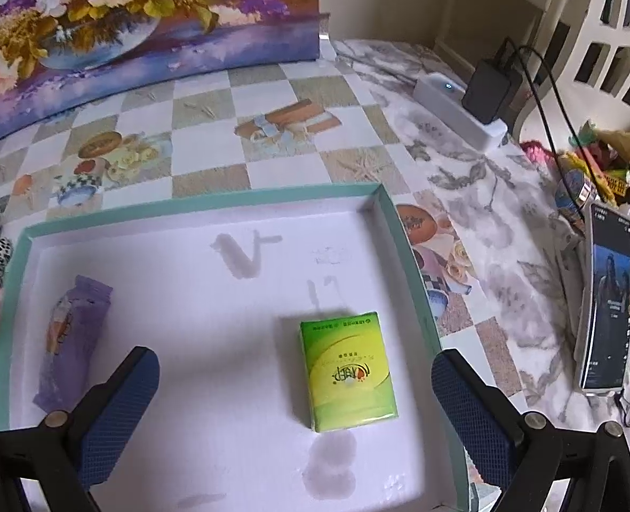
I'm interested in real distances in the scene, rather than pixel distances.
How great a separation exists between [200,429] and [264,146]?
23.5 centimetres

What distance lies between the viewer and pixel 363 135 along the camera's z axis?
30.2 centimetres

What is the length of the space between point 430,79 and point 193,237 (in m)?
0.32

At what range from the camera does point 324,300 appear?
214 mm

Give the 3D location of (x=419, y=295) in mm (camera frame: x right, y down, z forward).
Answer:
(66, 25, 199)

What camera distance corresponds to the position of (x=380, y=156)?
290 millimetres

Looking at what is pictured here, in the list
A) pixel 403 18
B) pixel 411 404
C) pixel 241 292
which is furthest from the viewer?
pixel 403 18

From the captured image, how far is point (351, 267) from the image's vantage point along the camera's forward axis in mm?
228

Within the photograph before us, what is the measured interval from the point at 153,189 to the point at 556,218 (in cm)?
39.8

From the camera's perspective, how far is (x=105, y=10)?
0.24 meters

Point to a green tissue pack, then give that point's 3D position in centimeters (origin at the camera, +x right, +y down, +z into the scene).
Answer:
(348, 371), at (1.9, 6.2, 16.9)

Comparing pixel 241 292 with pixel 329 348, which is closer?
pixel 329 348

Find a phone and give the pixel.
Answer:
[607, 299]

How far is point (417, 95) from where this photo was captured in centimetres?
34.3

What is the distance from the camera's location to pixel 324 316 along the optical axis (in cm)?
20.9

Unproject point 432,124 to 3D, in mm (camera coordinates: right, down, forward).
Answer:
(133, -146, 328)

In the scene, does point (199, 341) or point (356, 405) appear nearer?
point (356, 405)

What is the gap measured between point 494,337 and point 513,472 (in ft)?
0.59

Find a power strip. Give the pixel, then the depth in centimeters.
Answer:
(459, 112), 31.0 centimeters

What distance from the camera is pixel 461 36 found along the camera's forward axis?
18.06 inches
